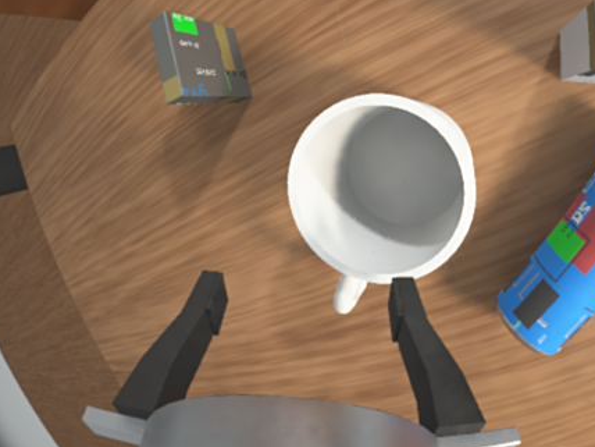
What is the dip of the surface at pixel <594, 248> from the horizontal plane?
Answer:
24 deg
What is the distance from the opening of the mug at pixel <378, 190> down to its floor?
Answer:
7.7 centimetres
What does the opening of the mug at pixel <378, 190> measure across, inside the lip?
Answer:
7.4 centimetres
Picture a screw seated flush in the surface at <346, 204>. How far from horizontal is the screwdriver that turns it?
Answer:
1 deg
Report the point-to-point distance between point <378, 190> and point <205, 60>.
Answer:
13.6 centimetres
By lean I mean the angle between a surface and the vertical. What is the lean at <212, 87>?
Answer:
0 deg
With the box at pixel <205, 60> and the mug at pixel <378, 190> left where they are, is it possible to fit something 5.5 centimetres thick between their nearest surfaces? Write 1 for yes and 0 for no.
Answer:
1
